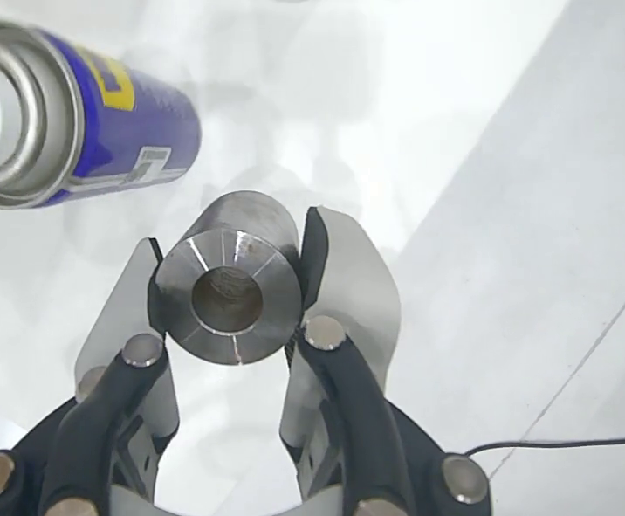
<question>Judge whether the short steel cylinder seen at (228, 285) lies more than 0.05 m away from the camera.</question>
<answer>yes</answer>
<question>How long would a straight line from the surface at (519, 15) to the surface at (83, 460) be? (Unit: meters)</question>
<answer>about 0.189 m</answer>
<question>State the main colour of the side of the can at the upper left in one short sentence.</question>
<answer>The side of the can is mostly blue.</answer>
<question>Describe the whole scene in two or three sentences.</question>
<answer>A two-fingered gripper with black linkages and pale fingertips is positioned around a shiny metal cylinder with a round hole in its end. A blue spray can with yellow and white markings lies at the upper left, and a thin black cable runs in from the right. The surface beneath is white and pale grey, with soft reflections.</answer>
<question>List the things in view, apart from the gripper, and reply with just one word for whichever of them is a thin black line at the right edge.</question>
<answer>Cable</answer>
